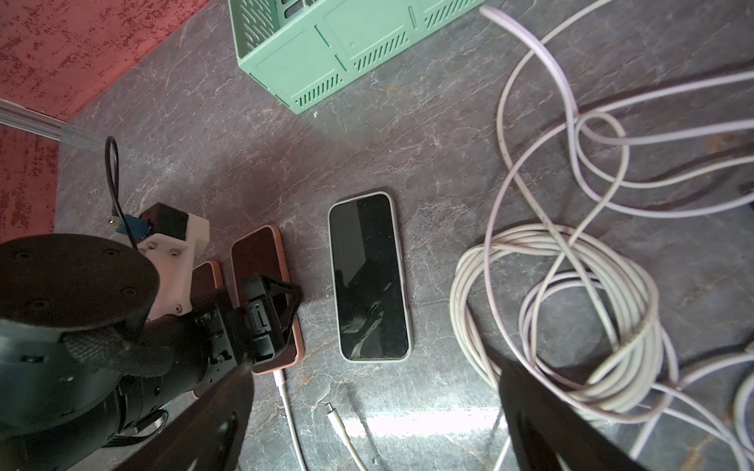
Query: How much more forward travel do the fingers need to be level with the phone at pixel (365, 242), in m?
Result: 0.172
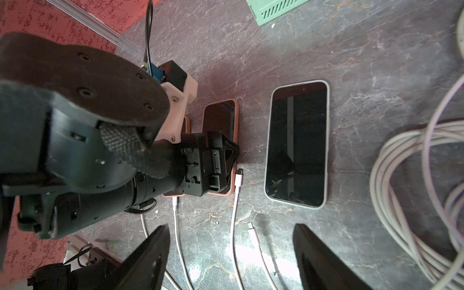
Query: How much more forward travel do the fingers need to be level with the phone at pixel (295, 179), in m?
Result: 0.102
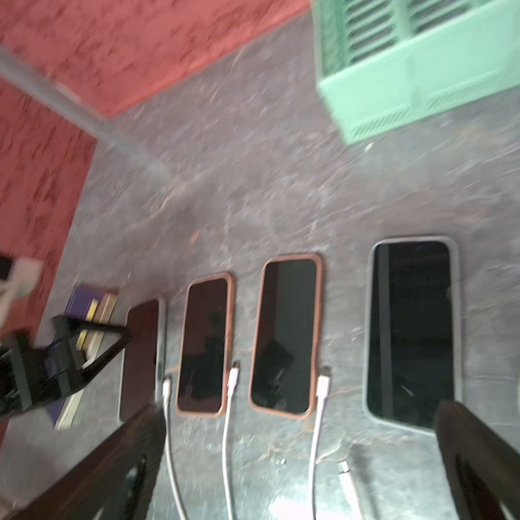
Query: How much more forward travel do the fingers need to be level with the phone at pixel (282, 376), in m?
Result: 0.151
